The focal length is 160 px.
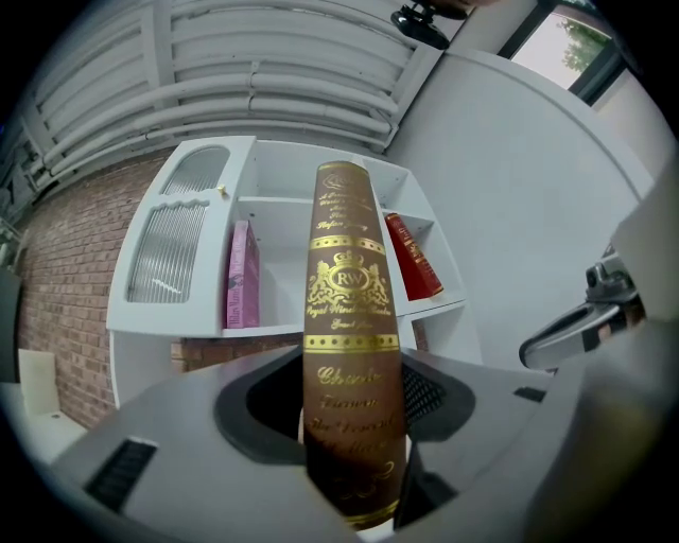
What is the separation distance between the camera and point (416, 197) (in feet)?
2.140

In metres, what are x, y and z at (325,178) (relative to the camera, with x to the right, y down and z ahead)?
(-0.015, -0.077, 0.124)

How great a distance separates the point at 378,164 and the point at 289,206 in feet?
1.566

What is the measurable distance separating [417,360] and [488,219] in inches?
35.59

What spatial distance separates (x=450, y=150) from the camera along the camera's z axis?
28.66 inches

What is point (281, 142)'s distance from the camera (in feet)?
1.584

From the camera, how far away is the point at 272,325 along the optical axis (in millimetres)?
481

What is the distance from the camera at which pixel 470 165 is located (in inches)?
25.13

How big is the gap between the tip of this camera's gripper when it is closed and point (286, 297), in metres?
0.466

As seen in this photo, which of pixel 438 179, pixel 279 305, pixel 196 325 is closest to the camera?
pixel 196 325

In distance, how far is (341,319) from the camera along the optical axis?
0.260ft

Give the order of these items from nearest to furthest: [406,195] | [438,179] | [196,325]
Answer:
[196,325] < [406,195] < [438,179]

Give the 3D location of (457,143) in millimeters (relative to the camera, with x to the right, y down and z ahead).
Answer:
(673, -741, 669)

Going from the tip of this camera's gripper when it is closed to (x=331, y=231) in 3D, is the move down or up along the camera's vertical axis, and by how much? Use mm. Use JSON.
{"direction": "up", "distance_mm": 78}

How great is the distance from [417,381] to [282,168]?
75.3 centimetres

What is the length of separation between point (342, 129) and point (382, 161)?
25.99 inches

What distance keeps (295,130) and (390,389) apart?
4.912ft

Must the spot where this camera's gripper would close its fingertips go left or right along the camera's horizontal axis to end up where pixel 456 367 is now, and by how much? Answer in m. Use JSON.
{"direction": "right", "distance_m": 0.049}

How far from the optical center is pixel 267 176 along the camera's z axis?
0.592m

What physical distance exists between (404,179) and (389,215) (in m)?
0.408

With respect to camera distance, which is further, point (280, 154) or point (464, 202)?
point (464, 202)

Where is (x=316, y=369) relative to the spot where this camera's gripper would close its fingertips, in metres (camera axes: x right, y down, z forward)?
(-0.021, -0.002, -0.036)

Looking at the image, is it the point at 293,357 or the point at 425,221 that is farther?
the point at 425,221

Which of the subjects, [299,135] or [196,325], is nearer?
[196,325]

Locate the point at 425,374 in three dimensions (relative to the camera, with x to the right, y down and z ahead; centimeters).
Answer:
(4.0, 5.0, 6.4)

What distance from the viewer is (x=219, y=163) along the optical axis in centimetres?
35.5

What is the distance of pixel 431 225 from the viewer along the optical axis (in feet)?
1.923
